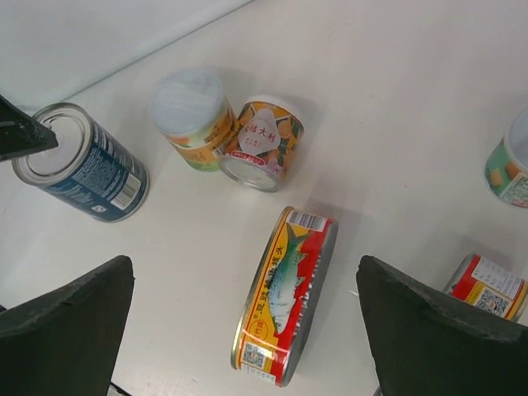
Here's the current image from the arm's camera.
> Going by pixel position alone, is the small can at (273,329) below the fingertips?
yes
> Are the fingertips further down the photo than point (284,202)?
yes
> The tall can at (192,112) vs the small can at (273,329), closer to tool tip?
the small can
